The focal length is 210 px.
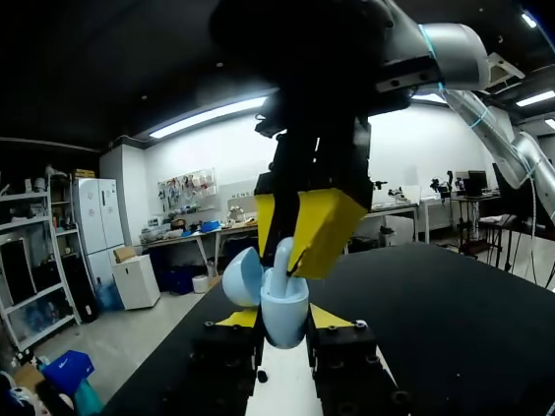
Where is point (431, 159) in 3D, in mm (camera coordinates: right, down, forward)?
(2557, -887, 2731)

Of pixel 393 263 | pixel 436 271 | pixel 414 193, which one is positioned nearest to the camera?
pixel 436 271

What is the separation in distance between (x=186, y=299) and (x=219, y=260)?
770 millimetres

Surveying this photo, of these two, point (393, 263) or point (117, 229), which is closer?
point (393, 263)

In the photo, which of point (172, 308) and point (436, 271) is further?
point (172, 308)

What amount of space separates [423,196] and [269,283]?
337.8cm

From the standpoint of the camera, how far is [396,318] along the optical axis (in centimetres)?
24.4

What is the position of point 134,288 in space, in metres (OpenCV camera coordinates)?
(-1.750, 0.915, 1.932)

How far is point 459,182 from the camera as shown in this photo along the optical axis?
2.382 m

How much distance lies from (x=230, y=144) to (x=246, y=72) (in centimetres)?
119.8

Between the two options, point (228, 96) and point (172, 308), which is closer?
point (172, 308)

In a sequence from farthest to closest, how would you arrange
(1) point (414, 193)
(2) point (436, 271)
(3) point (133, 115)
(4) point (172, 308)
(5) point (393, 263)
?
(3) point (133, 115) > (1) point (414, 193) > (4) point (172, 308) > (5) point (393, 263) > (2) point (436, 271)

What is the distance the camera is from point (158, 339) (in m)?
1.329

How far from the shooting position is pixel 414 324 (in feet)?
0.702

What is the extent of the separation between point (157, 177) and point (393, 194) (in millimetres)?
3754

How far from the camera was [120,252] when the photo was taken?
80.14 inches

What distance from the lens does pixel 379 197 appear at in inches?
102.66

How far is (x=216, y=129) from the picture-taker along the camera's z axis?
3245 millimetres

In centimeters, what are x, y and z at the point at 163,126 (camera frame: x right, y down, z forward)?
(-178.9, -132.2, 275.0)

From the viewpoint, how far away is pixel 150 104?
108.23 inches

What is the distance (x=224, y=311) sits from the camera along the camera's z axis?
0.378 metres

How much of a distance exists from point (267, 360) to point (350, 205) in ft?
0.769

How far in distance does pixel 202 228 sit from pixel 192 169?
112.6cm
